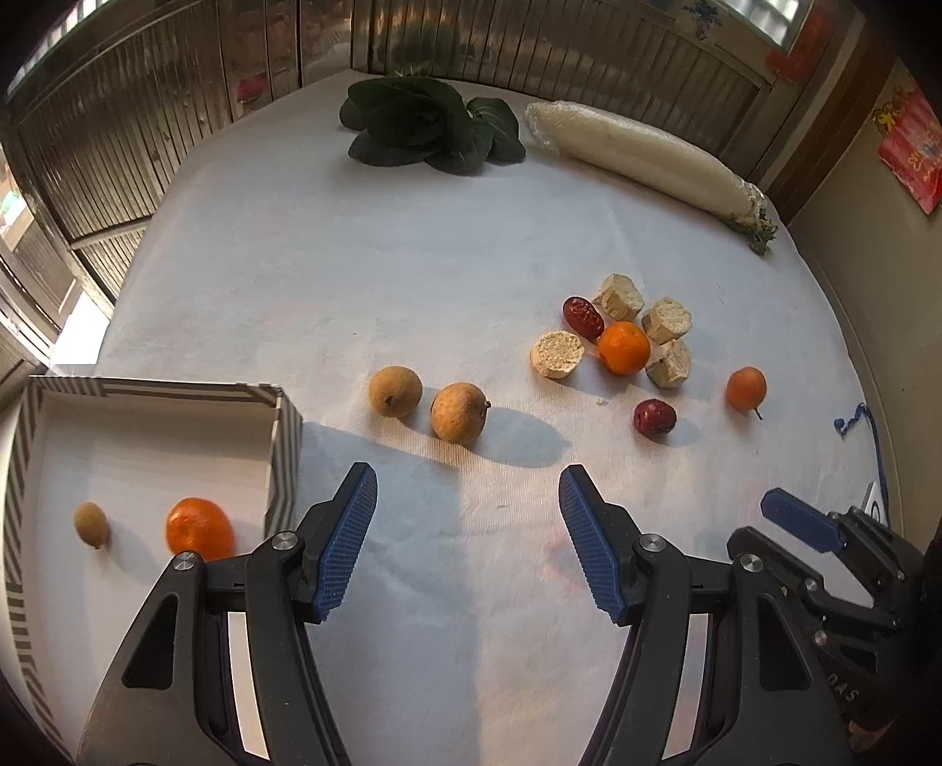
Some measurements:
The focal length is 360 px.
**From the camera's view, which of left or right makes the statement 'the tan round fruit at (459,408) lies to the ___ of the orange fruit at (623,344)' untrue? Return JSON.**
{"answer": "right"}

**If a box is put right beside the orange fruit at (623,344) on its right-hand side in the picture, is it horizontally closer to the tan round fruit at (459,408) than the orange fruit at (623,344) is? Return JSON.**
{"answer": "no"}

